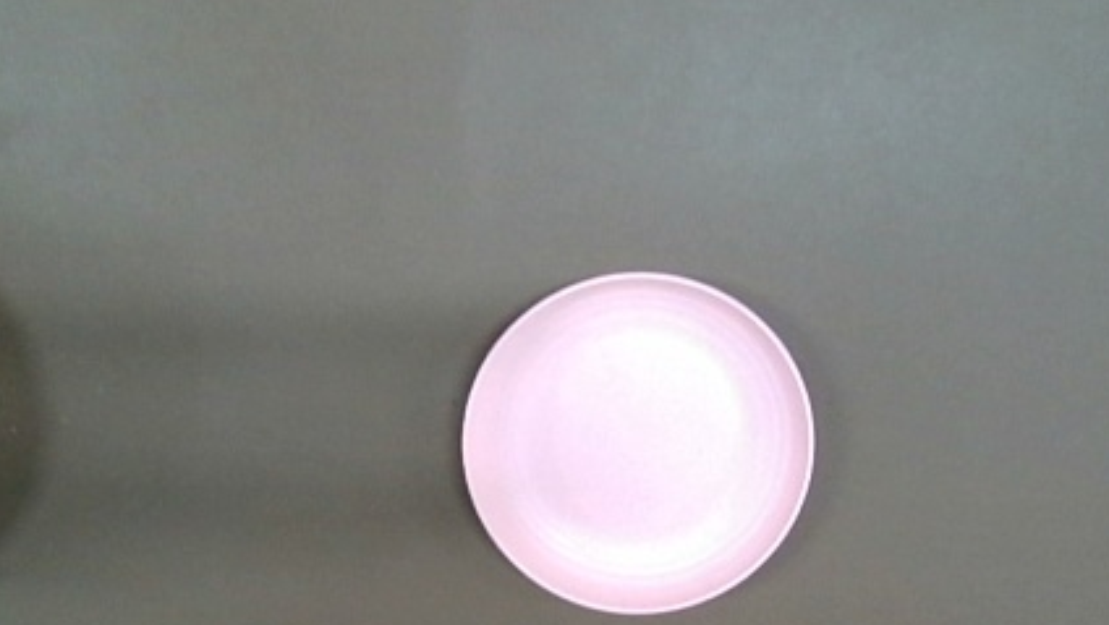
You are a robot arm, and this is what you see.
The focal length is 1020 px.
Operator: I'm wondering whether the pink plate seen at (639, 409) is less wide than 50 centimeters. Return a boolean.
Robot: true
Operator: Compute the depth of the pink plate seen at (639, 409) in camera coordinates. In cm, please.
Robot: It's about 58.1 centimeters away.
